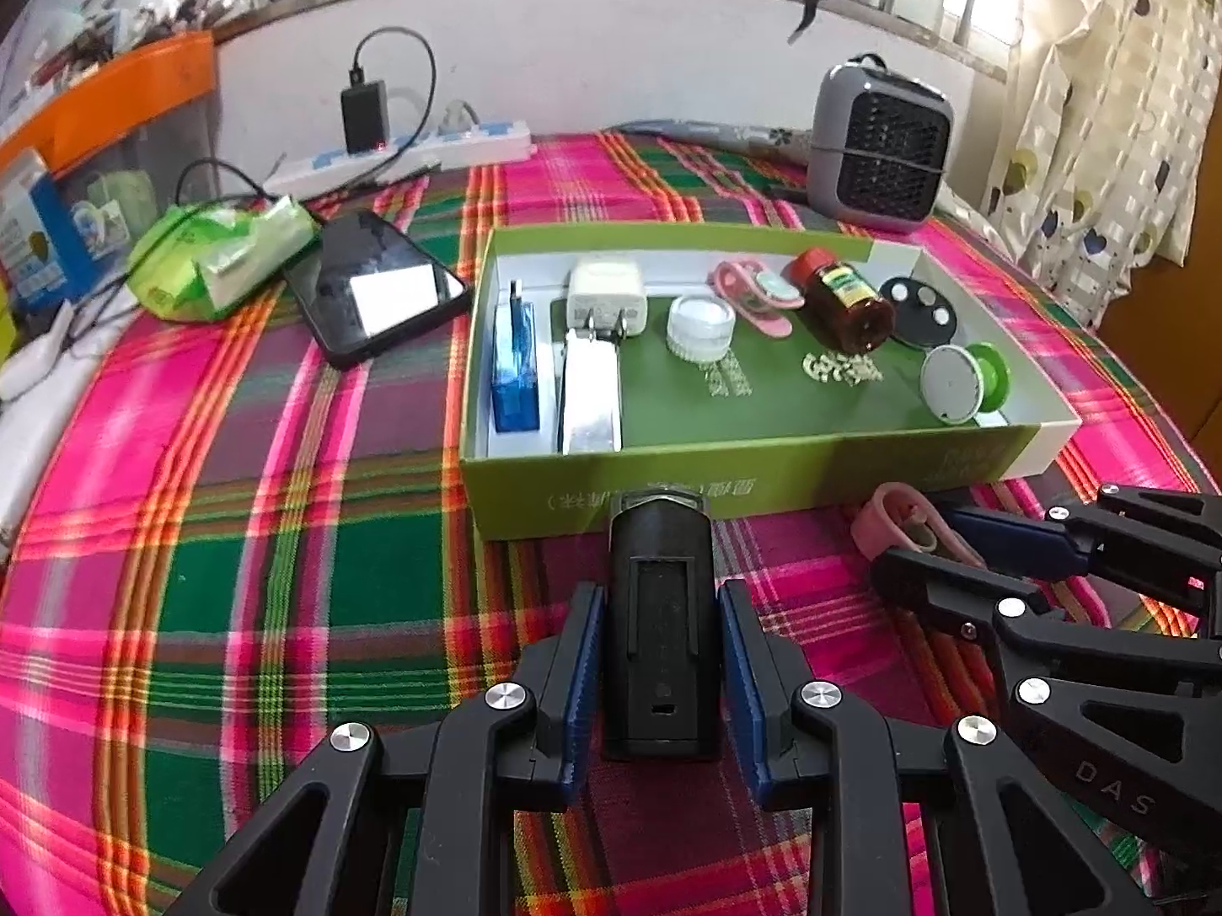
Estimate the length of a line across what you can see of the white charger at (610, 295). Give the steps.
Actual span ≈ 3.2 cm
Endpoints: (567, 292), (646, 298)
Apparent span = sqrt((646 - 567)^2 + (298 - 292)^2) = 79 px
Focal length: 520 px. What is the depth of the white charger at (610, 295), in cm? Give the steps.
Depth = focal length * actual span / apparent span = 520 * 3.2 / 79 = 21.1 cm
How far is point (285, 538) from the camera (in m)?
0.139
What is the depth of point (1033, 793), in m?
0.047
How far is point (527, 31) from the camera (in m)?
0.393
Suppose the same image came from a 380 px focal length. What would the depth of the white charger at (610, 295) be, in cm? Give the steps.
Depth = focal length * actual span / apparent span = 380 * 3.2 / 79 = 15.4 cm
